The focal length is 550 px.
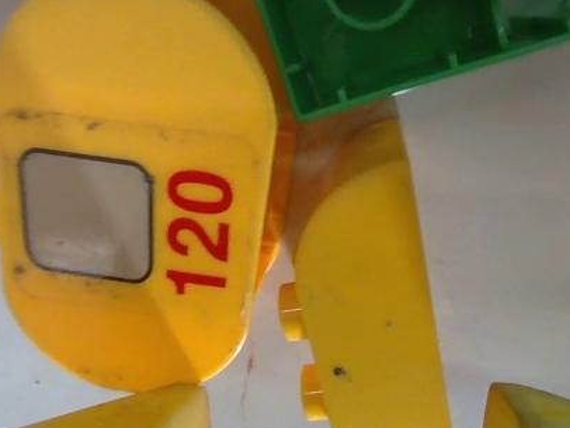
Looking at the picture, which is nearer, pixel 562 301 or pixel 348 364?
pixel 348 364

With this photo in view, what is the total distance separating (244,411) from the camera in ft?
0.423

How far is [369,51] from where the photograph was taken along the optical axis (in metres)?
0.082

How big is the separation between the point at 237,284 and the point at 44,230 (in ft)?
0.095

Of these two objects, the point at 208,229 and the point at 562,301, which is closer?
the point at 208,229

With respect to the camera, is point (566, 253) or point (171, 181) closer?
point (171, 181)

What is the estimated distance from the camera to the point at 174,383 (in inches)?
3.50

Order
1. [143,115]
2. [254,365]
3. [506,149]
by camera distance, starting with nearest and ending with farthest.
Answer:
[143,115] < [506,149] < [254,365]

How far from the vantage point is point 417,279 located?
0.077 meters

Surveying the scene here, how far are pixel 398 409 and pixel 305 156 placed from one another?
0.048 m

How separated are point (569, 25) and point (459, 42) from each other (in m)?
0.016

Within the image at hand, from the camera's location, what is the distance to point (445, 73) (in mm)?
74

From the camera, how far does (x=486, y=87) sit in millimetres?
96

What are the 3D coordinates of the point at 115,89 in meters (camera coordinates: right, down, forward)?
(-0.022, -0.016, 0.074)

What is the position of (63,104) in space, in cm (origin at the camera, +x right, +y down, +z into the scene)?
(-2.9, -1.5, 7.6)

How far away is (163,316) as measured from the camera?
0.277 feet

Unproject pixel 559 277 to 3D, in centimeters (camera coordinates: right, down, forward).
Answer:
(5.5, 1.3, 10.6)

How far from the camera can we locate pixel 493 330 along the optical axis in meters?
0.112

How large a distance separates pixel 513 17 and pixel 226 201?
0.055 m

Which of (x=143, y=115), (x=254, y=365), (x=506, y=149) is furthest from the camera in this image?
(x=254, y=365)

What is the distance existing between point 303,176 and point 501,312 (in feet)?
0.163

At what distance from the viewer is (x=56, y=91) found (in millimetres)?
75

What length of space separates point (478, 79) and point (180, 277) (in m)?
0.061
